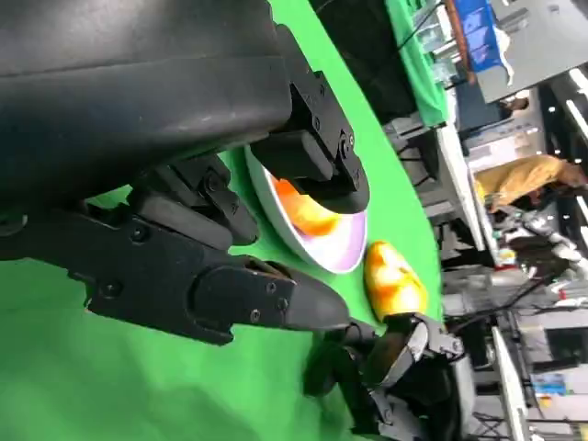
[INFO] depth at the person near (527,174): 2.74 meters
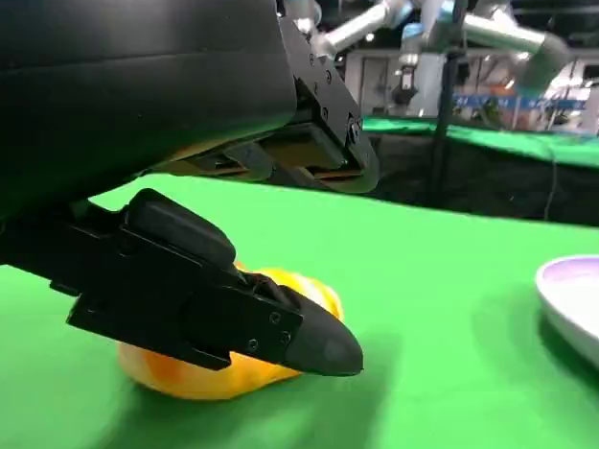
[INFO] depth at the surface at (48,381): 0.17 meters
